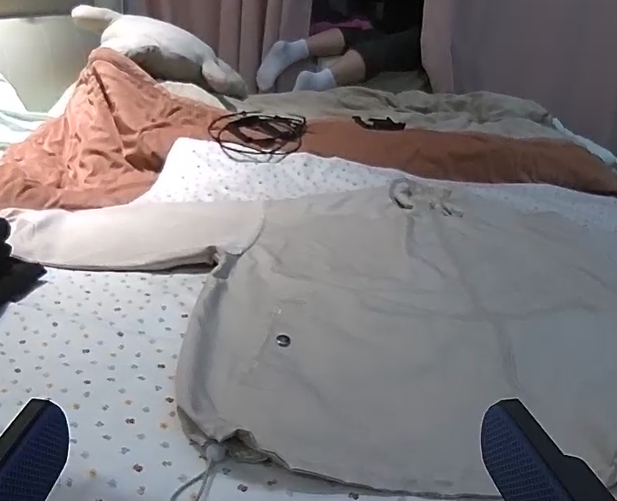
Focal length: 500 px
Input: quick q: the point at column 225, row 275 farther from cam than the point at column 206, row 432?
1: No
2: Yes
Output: 2: Yes
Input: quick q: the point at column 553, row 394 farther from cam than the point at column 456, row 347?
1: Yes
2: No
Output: 2: No
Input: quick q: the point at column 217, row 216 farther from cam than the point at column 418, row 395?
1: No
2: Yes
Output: 2: Yes
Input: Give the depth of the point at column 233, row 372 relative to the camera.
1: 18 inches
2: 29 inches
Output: 1: 18 inches
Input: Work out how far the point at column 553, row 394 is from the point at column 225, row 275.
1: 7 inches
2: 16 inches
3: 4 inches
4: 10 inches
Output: 2: 16 inches
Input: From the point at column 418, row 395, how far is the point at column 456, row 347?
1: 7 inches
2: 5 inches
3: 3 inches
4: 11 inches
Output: 3: 3 inches
